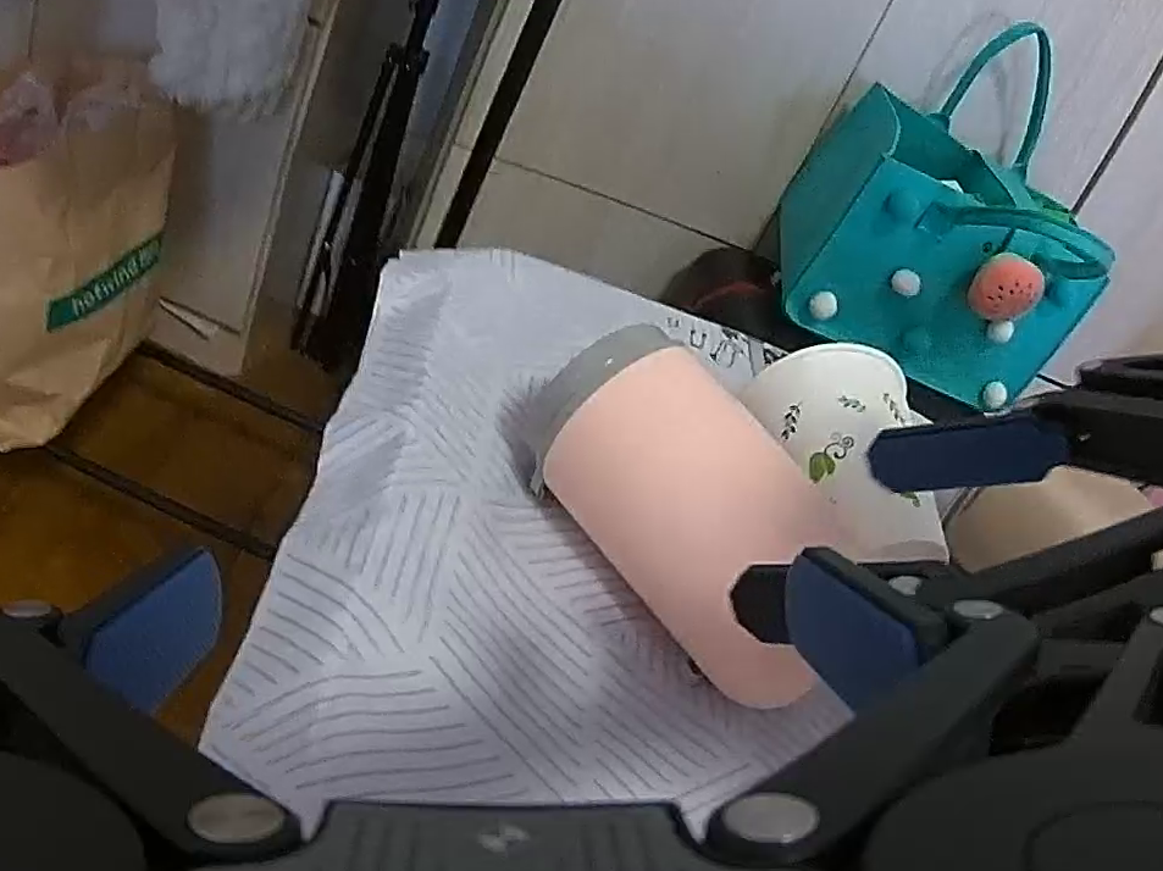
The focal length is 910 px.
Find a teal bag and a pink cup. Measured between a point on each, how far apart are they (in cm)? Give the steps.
Teal bag: at (896, 214), depth ≈ 73.9 cm
Pink cup: at (638, 439), depth ≈ 26.0 cm
Difference across the image ≈ 33.9 cm
Depth difference = 73.9 − 26.0 = 47.9 cm
Straight-line distance = √(difference across the image² + depth difference²) = √(33.9² + 47.9²) = 58.7 cm
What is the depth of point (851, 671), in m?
0.116
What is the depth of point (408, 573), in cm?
24.8
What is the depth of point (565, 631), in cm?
25.5
